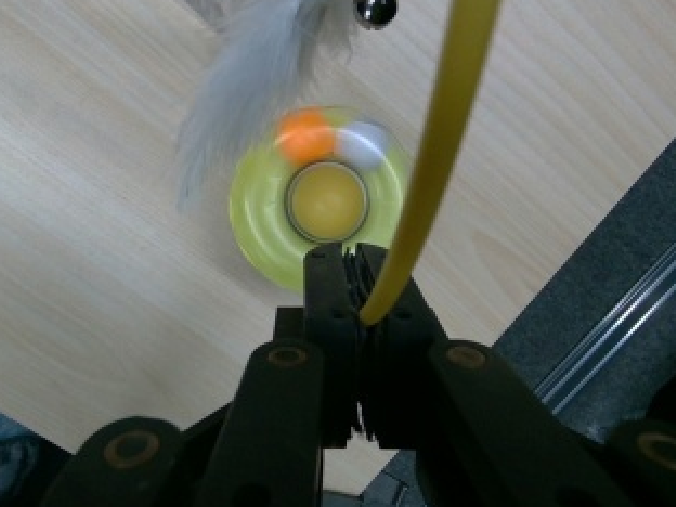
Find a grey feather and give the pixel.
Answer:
(250, 68)

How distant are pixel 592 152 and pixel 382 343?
25.3 centimetres

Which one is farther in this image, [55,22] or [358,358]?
[55,22]

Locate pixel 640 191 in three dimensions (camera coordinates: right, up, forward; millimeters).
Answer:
(612, 126, 995)

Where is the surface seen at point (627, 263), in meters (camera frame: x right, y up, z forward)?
(0.608, -0.021, 1.031)

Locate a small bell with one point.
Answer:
[375, 5]

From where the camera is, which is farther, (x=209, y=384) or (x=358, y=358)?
(x=209, y=384)

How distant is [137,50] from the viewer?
230mm

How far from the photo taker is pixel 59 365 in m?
0.259

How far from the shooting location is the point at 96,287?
9.94 inches

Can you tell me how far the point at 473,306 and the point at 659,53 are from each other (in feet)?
0.572

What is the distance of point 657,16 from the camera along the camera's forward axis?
0.268m

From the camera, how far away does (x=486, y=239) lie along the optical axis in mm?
282

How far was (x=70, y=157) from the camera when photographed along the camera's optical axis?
23.5 centimetres

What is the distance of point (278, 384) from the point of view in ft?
0.216

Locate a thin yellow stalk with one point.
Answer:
[438, 133]

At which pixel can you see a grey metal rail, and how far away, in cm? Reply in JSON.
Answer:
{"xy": [651, 295], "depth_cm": 105.6}

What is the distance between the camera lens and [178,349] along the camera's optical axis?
10.54 inches

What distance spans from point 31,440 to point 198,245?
0.196 m

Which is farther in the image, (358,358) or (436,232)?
(436,232)
